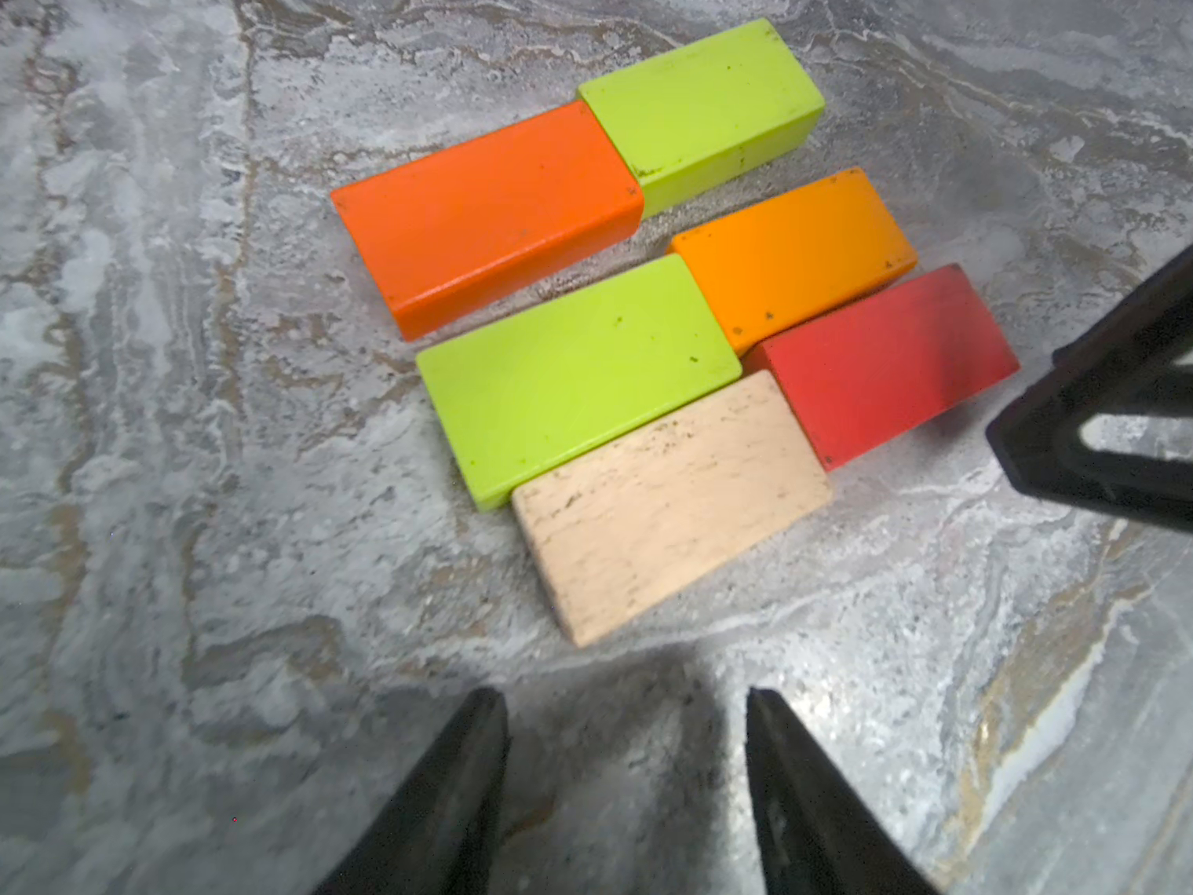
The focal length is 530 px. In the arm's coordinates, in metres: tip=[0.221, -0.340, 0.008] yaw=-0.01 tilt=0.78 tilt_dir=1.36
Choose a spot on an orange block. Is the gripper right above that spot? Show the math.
Orange block: pixel (463, 224)
Spot straight below the gripper: (627, 719)
Gap right in the picture ≈ -0.035 m
Gap up in the picture ≈ 0.086 m
Picture right, in the arm's axes = (cos(yaw), sin(yaw)) = (cos(-0.01), sin(-0.01)) = (1.000, -0.010)
Picture up, in the arm's axes = (-sin(yaw), cos(yaw)) = (0.010, 1.000)
Move = gap right · picture right + gap up · picture up = -0.035 · (1.000, -0.010) + 0.086 · (0.010, 1.000) = (-0.034, 0.086) m
Target = tip + move = (0.221, -0.340) + (-0.034, 0.086) = (0.187, -0.254) m
Length of the move = √((-0.034)² + 0.086²) = 0.092 m
Lined up (within 0.02 m)? 0.092 ≥ 0.02, so no
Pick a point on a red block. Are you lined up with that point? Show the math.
Red block: pixel (877, 365)
Spot straight below the gripper: (627, 719)
Gap right in the picture ≈ 0.050 m
Gap up in the picture ≈ 0.064 m
Picture right, in the arm's axes = (cos(yaw), sin(yaw)) = (cos(-0.01), sin(-0.01)) = (1.000, -0.010)
Picture up, in the arm's axes = (-sin(yaw), cos(yaw)) = (0.010, 1.000)
Move = gap right · picture right + gap up · picture up = 0.050 · (1.000, -0.010) + 0.064 · (0.010, 1.000) = (0.051, 0.064) m
Target = tip + move = (0.221, -0.340) + (0.051, 0.064) = (0.272, -0.276) m
Length of the move = √(0.051² + 0.064²) = 0.082 m
Lined up (within 0.02 m)? 0.082 ≥ 0.02, so no
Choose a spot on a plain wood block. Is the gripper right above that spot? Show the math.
Plain wood block: pixel (641, 516)
Spot straight below the gripper: (627, 719)
Gap right in the picture ≈ 0.000 m
Gap up in the picture ≈ 0.033 m
Picture right, in the arm's axes = (cos(yaw), sin(yaw)) = (cos(-0.01), sin(-0.01)) = (1.000, -0.010)
Picture up, in the arm's axes = (-sin(yaw), cos(yaw)) = (0.010, 1.000)
Move = gap right · picture right + gap up · picture up = 0.000 · (1.000, -0.010) + 0.033 · (0.010, 1.000) = (0.000, 0.033) m
Target = tip + move = (0.221, -0.340) + (0.000, 0.033) = (0.221, -0.307) m
Length of the move = √(0.000² + 0.033²) = 0.033 m
Lined up (within 0.02 m)? 0.033 ≥ 0.02, so no
